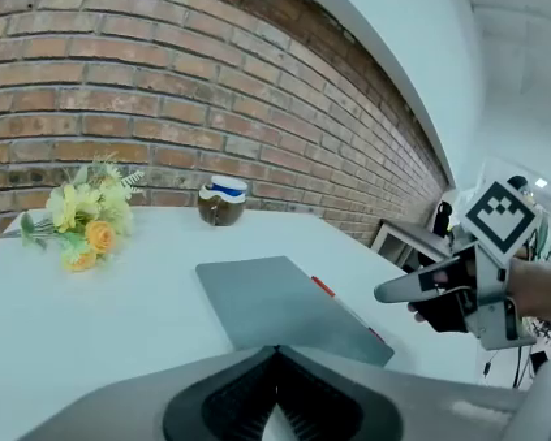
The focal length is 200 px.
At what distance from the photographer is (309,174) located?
0.780 meters

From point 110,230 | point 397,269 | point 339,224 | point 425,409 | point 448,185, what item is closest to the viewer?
point 425,409

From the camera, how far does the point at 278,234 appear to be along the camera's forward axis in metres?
0.441

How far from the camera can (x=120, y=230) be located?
0.793 ft

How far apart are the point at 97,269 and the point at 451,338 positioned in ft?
1.791

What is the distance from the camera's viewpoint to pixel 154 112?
1.359 ft

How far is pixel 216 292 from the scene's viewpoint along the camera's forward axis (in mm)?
208

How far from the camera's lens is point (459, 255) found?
153 millimetres

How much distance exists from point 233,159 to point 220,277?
437mm

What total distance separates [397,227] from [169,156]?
139.9 centimetres

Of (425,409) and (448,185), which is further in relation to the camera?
(448,185)

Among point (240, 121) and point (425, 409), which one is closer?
point (425, 409)

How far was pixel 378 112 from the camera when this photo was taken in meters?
0.861

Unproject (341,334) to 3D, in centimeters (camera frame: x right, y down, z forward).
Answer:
(7.5, 12.7, 19.1)

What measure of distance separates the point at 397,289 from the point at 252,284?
176 mm

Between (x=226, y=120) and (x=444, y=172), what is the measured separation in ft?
8.079

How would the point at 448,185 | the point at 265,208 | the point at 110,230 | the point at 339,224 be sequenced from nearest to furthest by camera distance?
the point at 110,230
the point at 265,208
the point at 339,224
the point at 448,185

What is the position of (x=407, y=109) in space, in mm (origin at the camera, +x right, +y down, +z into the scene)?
(766, -681, 989)

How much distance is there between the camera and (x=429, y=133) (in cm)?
112.4

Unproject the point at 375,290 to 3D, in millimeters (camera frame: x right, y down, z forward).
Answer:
(125, 85, 217)

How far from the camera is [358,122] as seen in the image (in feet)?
2.682

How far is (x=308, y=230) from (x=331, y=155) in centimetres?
43.5

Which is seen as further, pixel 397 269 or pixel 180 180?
pixel 180 180
